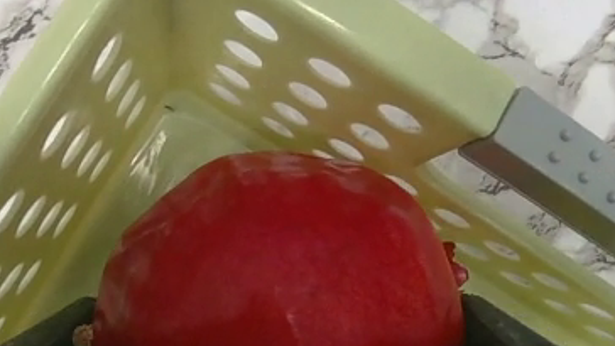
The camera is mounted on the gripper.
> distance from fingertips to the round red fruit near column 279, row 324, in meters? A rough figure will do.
0.05 meters
